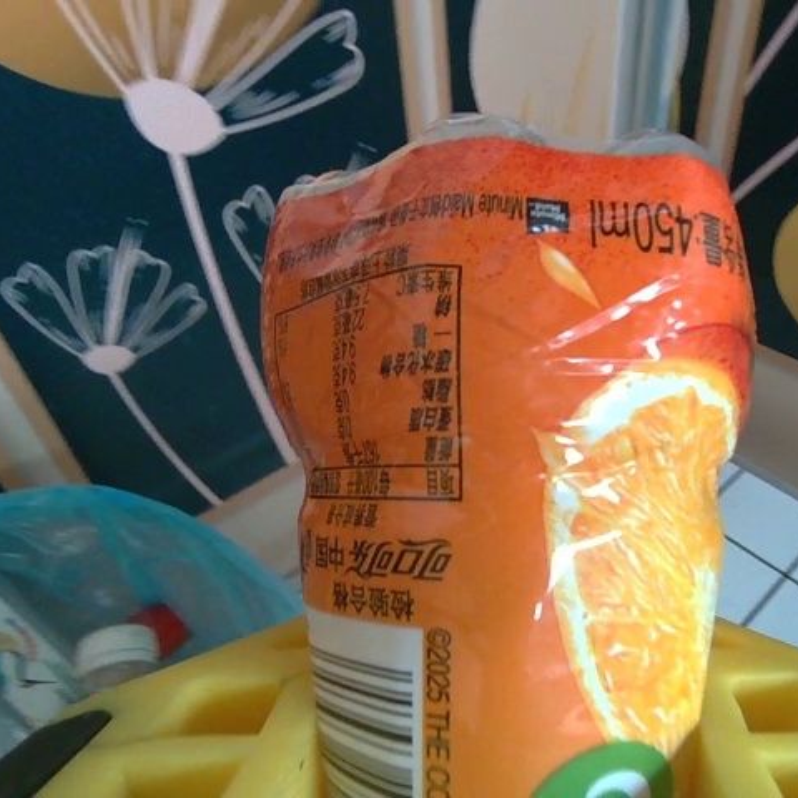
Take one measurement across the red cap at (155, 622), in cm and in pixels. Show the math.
True size: about 2.6 cm
Edge pixels: (143, 609), (178, 647)
Apparent size = sqrt((178 - 143)^2 + (647 - 609)^2) = 52 px
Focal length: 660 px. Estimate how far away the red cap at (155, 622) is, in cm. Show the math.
Distance from the camera = focal length * true size / apparent size = 660 * 2.6 / 52 = 33.0 cm
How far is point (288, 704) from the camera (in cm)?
6.6
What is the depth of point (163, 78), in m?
0.379
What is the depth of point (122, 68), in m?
0.363
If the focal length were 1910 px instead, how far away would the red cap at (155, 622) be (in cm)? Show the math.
Distance from the camera = focal length * true size / apparent size = 1910 * 2.6 / 52 = 95.5 cm
